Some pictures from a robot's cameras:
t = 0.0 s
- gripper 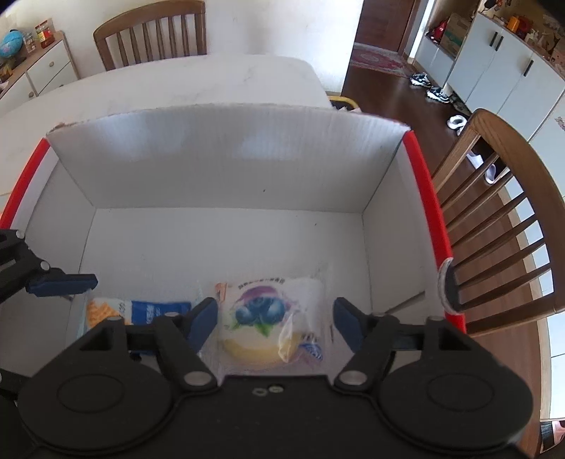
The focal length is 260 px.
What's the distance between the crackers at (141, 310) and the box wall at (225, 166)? Roughly 11.9 cm in a straight line.
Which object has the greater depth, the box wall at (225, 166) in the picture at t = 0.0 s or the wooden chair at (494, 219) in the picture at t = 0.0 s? the wooden chair
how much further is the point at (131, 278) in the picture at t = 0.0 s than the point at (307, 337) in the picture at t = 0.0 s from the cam Something like 5.2 cm.
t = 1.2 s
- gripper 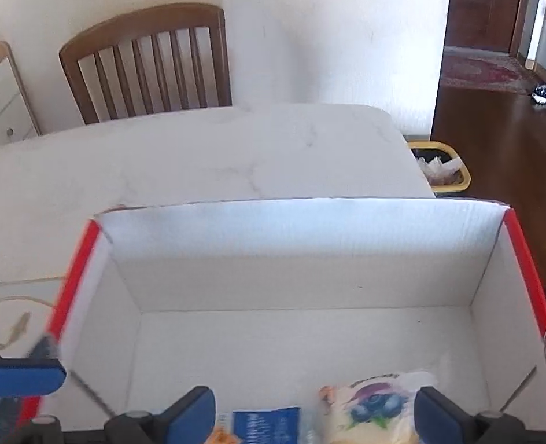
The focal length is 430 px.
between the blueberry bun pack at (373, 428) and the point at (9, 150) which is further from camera The point at (9, 150), it's more distant.
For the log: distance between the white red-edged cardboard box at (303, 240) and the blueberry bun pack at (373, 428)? roughly 12.7 cm
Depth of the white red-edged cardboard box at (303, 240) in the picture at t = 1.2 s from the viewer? The depth is 28.3 cm.
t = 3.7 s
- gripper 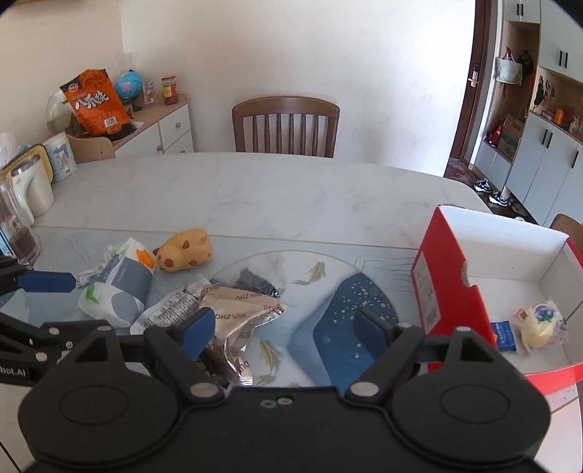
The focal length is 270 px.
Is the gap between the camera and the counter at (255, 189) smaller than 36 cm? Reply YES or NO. NO
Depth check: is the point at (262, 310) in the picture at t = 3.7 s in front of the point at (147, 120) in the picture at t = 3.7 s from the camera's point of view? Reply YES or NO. YES
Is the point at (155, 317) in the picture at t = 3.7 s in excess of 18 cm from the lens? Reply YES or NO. YES
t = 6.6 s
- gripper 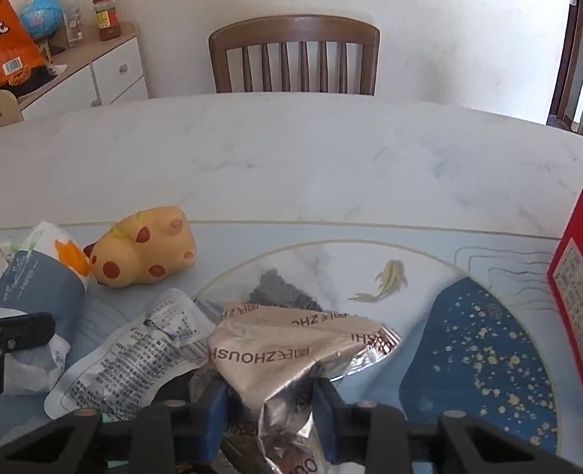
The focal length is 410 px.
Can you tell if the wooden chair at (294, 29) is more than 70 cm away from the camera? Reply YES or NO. YES
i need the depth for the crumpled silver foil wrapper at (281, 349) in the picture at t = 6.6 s Estimated at 13.6 cm.
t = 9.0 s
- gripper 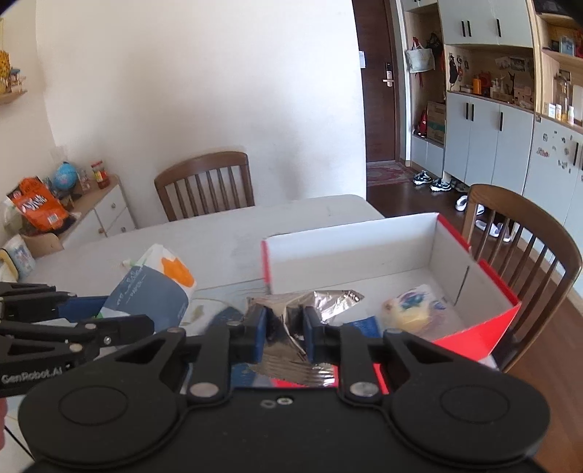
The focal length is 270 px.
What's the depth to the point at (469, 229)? Approximately 72.6 cm.
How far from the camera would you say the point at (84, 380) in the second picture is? About 23.5 cm from the camera.
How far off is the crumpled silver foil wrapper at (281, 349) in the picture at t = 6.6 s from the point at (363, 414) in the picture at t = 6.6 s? The distance is about 5.0 cm.
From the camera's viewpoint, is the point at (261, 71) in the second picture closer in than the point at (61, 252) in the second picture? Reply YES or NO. NO
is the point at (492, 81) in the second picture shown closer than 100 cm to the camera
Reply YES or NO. NO
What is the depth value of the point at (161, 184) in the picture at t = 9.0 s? 111.3 cm, roughly.
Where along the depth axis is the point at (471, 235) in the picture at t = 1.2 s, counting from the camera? The point at (471, 235) in the picture at t = 1.2 s sits about 26.6 cm away.
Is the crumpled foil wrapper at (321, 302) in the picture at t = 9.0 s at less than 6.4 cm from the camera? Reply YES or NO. NO
